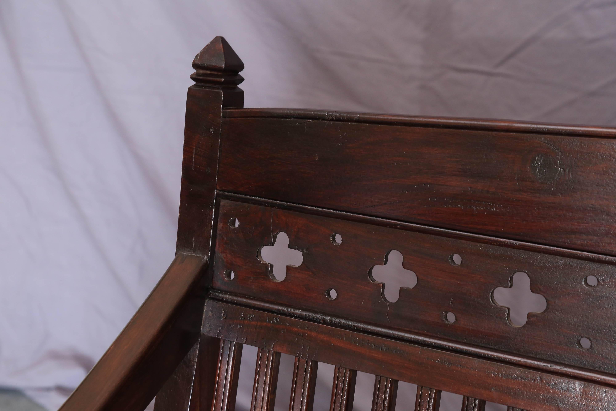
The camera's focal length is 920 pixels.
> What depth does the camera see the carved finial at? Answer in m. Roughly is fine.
Approx. 1.1 m.
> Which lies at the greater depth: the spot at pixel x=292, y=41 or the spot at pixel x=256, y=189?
The spot at pixel x=292, y=41.
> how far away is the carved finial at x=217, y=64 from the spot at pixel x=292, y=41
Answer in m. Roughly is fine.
Approx. 0.5 m.
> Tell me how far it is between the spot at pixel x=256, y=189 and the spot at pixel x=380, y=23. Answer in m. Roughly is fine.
Approx. 0.6 m.
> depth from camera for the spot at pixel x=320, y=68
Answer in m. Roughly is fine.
Approx. 1.6 m.
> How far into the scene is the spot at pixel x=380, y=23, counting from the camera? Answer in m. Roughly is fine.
Approx. 1.6 m.
